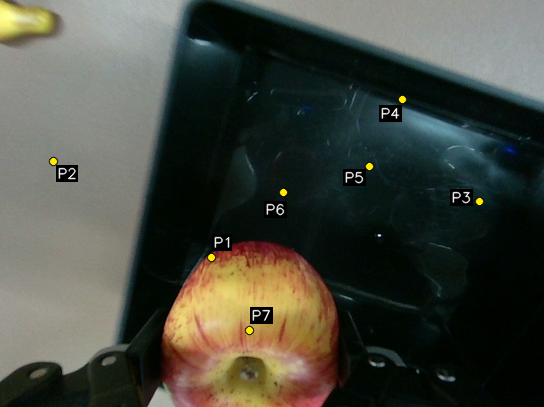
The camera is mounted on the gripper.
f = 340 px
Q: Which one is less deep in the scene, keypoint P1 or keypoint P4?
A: Keypoint P1
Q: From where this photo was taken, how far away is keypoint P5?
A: Approx. 267 mm
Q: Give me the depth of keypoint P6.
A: Approx. 282 mm
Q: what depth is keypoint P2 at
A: Approx. 303 mm
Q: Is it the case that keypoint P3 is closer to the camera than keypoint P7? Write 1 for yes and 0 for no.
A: 0
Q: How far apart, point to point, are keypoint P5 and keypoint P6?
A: Approx. 71 mm
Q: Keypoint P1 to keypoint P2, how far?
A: Approx. 240 mm
